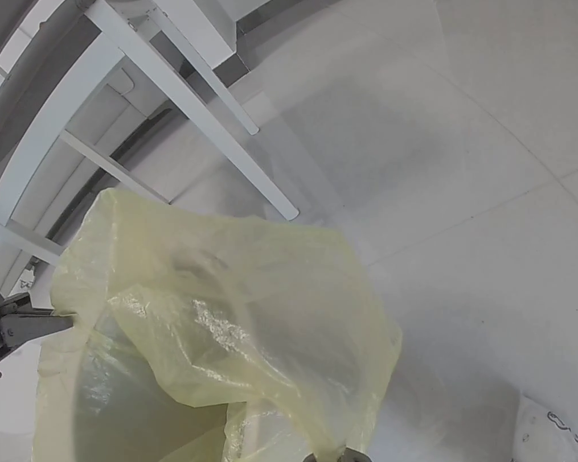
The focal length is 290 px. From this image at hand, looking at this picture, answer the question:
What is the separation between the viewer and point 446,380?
263mm

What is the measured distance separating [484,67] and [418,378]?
0.610m

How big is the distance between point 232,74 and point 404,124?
35.47 inches

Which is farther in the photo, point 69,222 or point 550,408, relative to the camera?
point 69,222

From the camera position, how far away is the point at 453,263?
33.4 cm

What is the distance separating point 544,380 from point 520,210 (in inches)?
8.58

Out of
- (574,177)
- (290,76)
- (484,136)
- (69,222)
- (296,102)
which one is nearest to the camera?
(574,177)

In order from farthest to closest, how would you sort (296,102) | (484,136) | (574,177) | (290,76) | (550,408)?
(290,76), (296,102), (484,136), (574,177), (550,408)

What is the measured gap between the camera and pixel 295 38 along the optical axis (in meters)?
1.152

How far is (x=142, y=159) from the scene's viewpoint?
4.468ft

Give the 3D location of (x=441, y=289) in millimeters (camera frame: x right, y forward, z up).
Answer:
(185, 325, -67)

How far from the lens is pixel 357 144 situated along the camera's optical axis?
1.828 feet

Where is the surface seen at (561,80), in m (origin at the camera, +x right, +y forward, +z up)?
(0.471, 0.388, 0.311)

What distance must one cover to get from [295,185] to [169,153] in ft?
2.550

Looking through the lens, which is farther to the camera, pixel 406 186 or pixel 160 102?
pixel 160 102

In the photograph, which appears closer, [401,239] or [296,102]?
[401,239]

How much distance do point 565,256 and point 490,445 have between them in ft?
0.777

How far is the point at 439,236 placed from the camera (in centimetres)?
36.4

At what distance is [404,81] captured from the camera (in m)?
0.599

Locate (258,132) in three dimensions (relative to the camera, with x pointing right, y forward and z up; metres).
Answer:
(-0.083, 0.805, 0.265)

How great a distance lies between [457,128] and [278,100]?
0.549 metres

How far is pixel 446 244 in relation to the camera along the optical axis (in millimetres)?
352

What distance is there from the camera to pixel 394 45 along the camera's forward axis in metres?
0.720
